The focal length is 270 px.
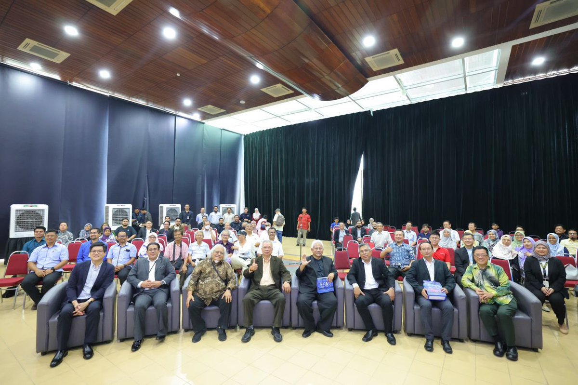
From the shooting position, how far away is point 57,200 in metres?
7.72

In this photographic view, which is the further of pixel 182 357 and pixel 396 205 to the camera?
pixel 396 205

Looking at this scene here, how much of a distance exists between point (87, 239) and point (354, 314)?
626 cm

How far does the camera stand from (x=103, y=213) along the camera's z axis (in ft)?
28.7

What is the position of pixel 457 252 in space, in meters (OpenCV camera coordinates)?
(2.41, 0.86, 3.85)

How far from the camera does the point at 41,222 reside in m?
7.07

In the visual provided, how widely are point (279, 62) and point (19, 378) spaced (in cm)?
598

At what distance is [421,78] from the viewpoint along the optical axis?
302 inches

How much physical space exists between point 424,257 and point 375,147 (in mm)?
7707

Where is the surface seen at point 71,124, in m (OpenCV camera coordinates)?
(-6.59, -2.07, 8.14)

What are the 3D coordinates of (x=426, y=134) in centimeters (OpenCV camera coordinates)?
(482, -202, 940)

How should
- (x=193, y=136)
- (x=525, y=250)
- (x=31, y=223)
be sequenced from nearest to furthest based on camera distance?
1. (x=525, y=250)
2. (x=31, y=223)
3. (x=193, y=136)

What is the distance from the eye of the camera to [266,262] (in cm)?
364

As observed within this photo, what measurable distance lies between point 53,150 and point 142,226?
329 centimetres

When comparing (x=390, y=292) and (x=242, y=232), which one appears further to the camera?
(x=242, y=232)

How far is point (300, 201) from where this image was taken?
41.2 ft

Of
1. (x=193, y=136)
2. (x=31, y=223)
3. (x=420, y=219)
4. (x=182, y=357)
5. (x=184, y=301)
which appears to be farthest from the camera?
(x=193, y=136)

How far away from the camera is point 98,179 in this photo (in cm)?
867

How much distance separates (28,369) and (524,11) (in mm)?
8106

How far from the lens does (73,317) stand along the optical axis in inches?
114

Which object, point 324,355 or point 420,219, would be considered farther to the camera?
point 420,219

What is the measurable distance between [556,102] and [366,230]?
252 inches

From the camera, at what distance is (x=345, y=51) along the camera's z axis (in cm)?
578
